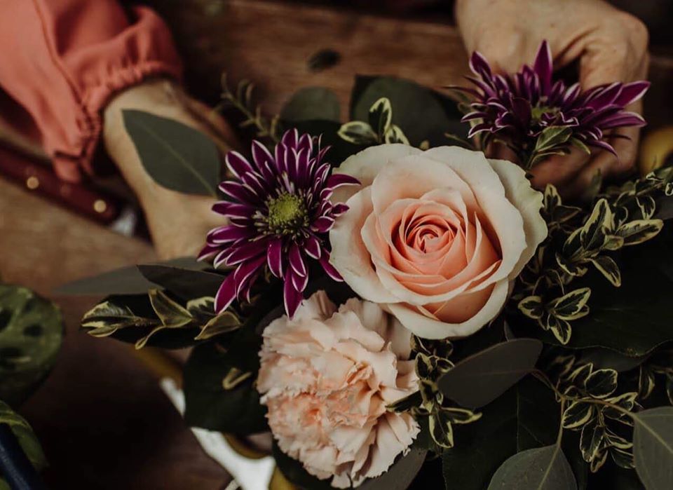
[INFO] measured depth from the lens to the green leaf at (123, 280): 45 cm
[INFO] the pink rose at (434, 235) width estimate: 7 cm
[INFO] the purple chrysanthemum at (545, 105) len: 8 cm
